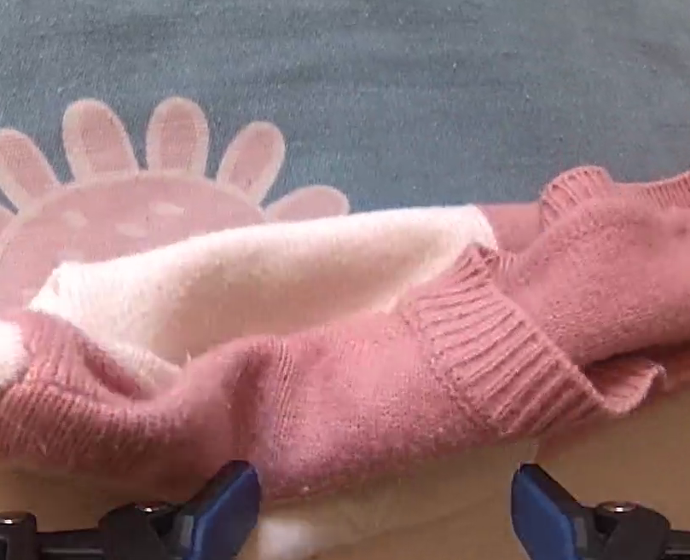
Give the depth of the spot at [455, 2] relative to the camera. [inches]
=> 8.8 in.
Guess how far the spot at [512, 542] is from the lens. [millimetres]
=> 203 mm.
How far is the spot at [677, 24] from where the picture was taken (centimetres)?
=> 27.3 cm.
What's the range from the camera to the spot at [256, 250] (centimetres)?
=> 16.0 cm.
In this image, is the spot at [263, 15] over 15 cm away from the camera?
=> Yes.
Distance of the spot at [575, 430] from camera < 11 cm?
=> No.
